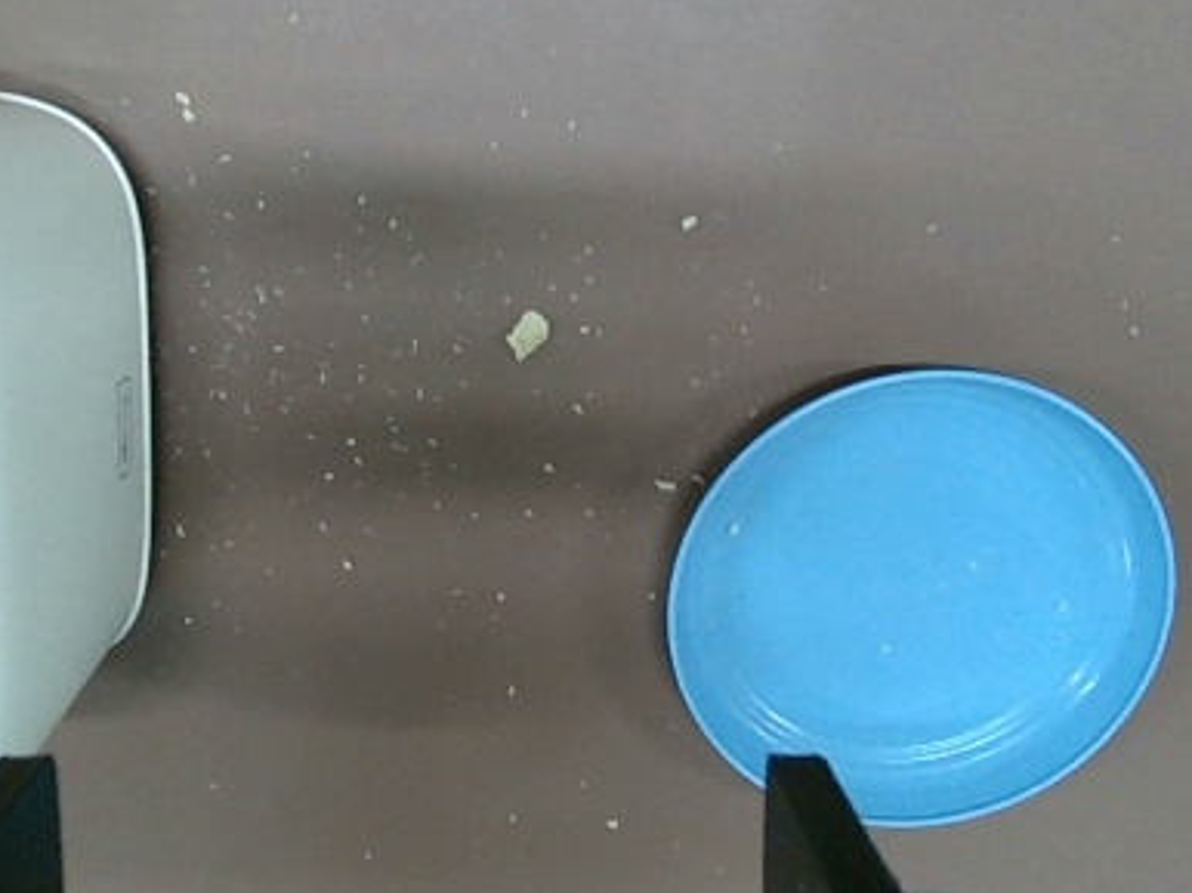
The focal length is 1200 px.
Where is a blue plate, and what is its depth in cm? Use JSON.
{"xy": [924, 591], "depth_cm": 48.6}
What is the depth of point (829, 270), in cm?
45.8
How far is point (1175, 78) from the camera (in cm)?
43.6
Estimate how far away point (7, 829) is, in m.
0.14
